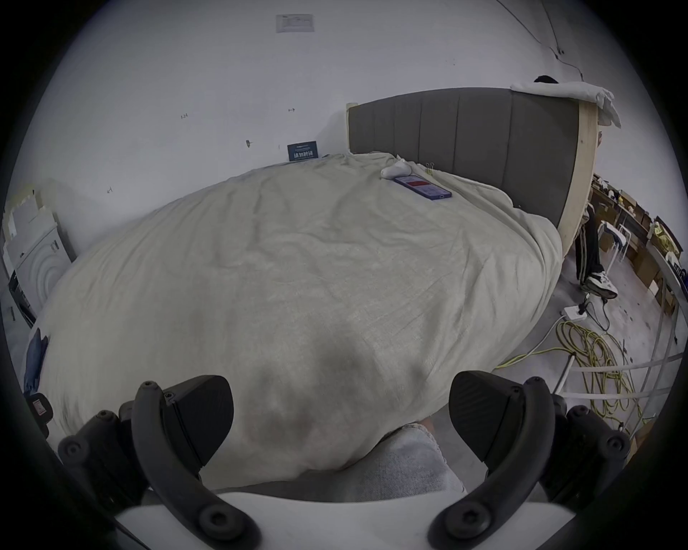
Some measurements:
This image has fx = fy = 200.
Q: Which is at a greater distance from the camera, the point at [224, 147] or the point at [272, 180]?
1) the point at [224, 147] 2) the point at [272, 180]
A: 1) the point at [224, 147]
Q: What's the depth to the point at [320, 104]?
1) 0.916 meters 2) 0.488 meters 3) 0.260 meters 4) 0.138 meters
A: 1) 0.916 meters
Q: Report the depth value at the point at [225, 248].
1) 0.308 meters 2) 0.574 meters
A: 1) 0.308 meters
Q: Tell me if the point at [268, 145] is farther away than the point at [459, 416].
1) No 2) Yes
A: 2) Yes
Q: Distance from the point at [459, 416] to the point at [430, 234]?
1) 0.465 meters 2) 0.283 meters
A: 2) 0.283 meters
